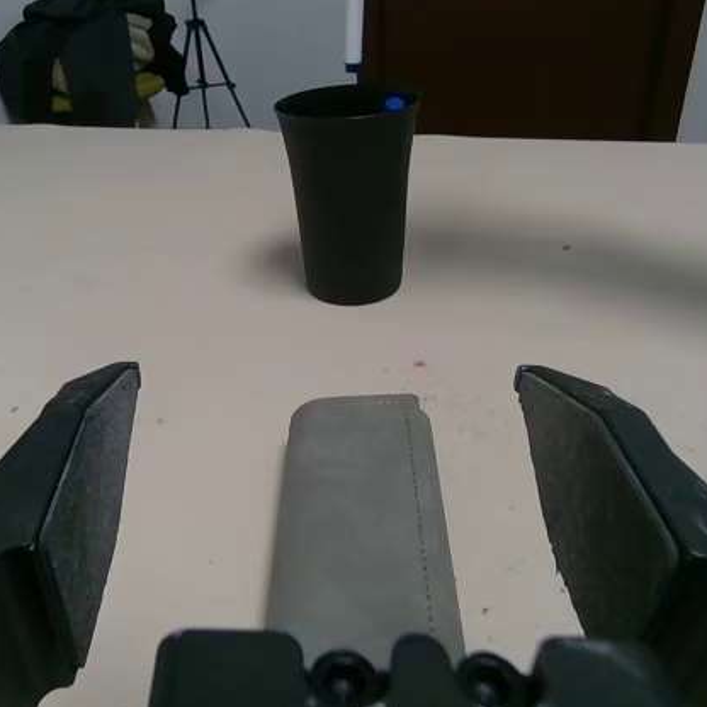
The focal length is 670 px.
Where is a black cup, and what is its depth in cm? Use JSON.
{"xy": [349, 135], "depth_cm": 33.9}
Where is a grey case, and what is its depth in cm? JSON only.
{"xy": [362, 580], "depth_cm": 20.2}
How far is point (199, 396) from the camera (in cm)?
33.9
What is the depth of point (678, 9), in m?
1.705
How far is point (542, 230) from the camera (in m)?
0.466
